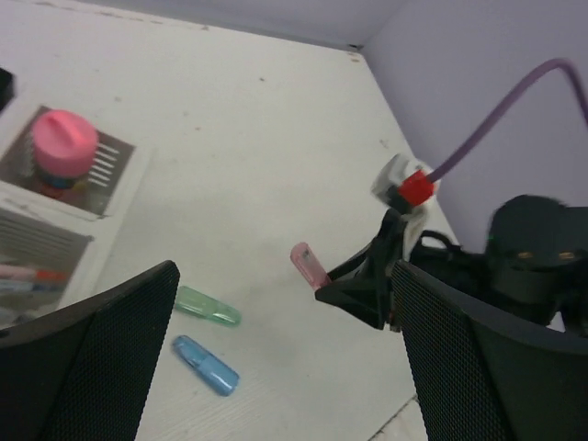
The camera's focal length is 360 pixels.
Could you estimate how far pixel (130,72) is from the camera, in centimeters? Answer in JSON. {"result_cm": 48.9}
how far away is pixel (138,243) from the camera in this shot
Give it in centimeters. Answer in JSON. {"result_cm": 40.6}
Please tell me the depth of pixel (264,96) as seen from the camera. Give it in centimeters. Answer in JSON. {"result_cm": 62.7}
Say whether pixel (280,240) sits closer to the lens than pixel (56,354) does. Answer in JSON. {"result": false}
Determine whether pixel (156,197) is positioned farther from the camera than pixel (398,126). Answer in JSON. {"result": false}
